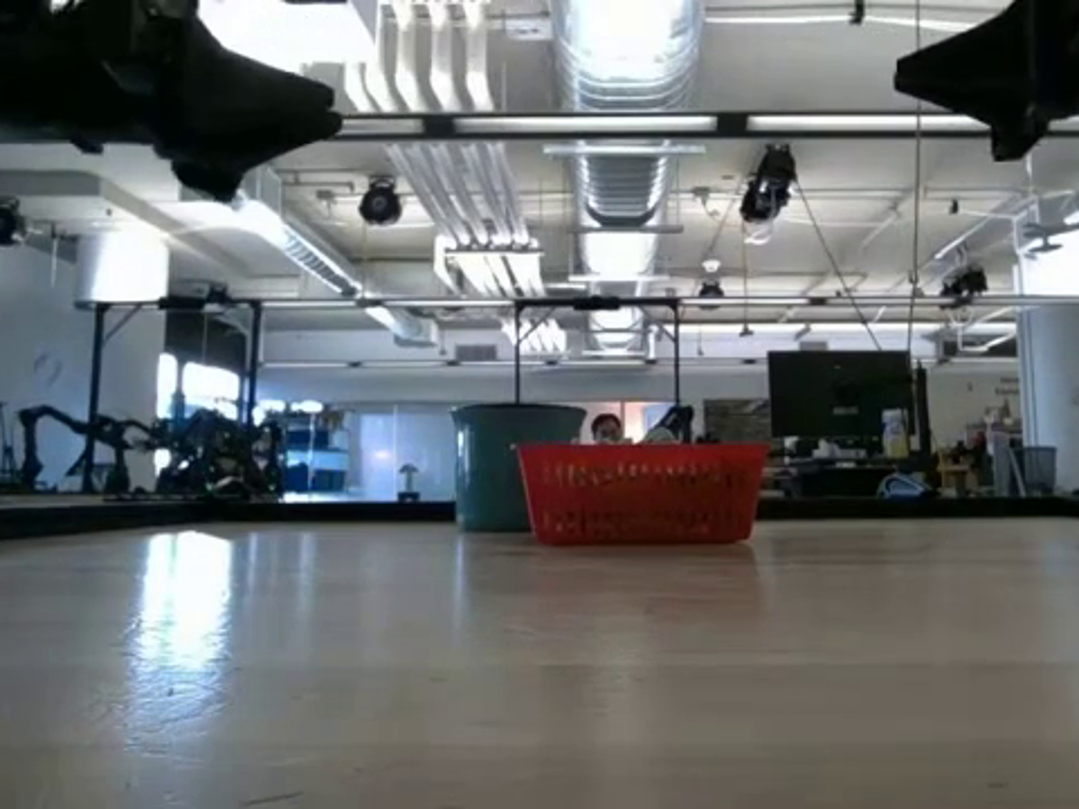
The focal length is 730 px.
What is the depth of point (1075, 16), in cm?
37.8
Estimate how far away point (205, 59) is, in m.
0.402
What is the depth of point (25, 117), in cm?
39.9
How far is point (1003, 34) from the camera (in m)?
0.413
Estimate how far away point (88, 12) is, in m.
0.335
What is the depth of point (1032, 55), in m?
0.392
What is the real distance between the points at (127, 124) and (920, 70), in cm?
45.4
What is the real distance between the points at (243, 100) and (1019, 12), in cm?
43.1
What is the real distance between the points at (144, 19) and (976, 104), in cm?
45.2
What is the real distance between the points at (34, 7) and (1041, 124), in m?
0.613
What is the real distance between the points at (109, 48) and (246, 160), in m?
0.123
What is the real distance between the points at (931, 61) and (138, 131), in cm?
45.4
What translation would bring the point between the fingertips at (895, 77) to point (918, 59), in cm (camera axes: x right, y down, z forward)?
0.7, -0.4, -1.5
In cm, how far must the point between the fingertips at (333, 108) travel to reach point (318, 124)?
1.8
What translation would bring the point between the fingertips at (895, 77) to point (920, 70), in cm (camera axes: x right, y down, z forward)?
0.8, 0.3, -1.6
